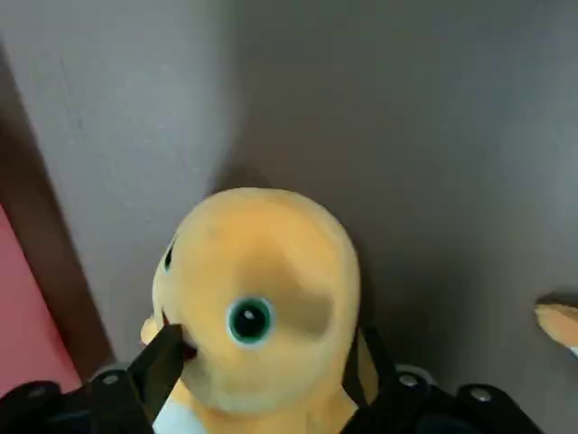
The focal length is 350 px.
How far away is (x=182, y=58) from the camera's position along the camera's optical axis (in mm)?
195

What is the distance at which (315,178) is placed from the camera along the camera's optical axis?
228 mm

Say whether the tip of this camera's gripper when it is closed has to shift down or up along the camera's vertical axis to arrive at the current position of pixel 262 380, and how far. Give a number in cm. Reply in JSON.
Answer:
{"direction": "down", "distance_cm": 1.9}

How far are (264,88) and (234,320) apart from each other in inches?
5.20

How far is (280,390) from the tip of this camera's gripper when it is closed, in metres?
0.025

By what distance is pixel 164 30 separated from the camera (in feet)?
0.621

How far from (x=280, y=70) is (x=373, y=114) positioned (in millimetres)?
61

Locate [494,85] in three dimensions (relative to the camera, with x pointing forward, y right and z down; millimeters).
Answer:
(204, 120, -80)

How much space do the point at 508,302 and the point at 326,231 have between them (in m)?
0.202

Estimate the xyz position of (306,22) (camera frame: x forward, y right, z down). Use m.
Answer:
(0.188, 0.009, -0.108)

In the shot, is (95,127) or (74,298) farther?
(74,298)

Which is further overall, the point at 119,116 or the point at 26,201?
the point at 26,201

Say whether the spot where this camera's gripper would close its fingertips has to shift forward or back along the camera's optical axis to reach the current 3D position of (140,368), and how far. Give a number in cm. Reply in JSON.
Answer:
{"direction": "back", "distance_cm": 4.7}

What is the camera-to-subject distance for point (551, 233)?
0.818ft

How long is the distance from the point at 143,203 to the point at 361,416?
0.203m

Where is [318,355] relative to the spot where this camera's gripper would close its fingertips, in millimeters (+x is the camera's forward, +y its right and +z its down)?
(5, 21, 11)

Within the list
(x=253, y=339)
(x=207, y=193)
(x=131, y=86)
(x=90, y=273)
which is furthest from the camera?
(x=90, y=273)

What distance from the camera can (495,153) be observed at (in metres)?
0.222

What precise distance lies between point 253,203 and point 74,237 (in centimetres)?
16.3

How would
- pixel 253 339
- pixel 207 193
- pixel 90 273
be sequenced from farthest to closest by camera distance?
pixel 90 273 → pixel 207 193 → pixel 253 339

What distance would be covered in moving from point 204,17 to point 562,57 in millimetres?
201

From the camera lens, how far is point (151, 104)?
20.6 cm

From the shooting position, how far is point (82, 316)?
27.9 centimetres

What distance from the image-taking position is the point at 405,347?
0.979 ft

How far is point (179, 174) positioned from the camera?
0.226 m

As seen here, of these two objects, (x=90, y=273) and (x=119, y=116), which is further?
(x=90, y=273)

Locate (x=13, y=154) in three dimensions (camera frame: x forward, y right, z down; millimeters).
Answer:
(219, -175, -43)
